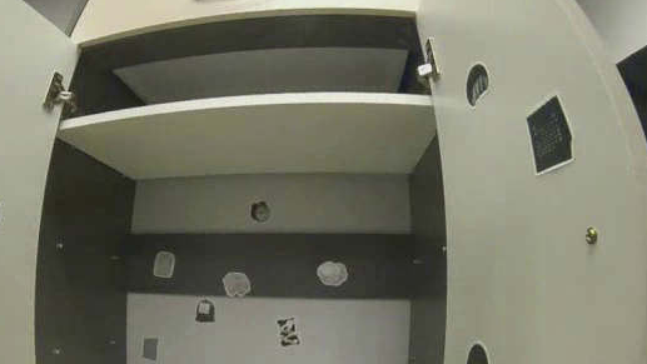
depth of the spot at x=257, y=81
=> approx. 648 millimeters
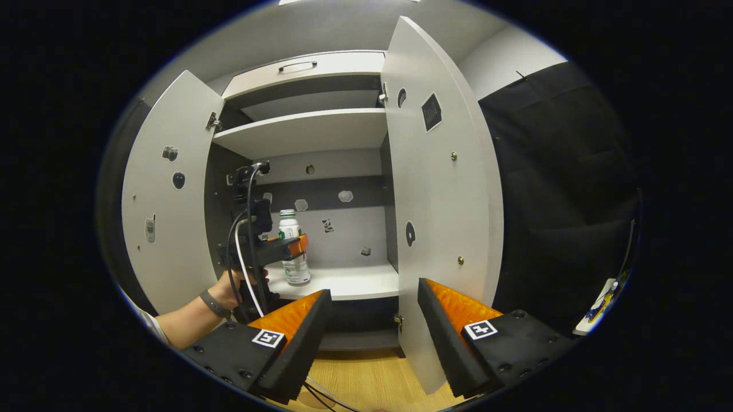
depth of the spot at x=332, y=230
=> approx. 608 millimeters
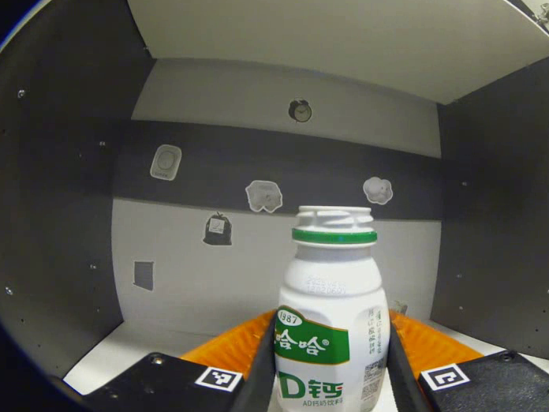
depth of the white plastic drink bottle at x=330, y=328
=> approx. 87 millimeters
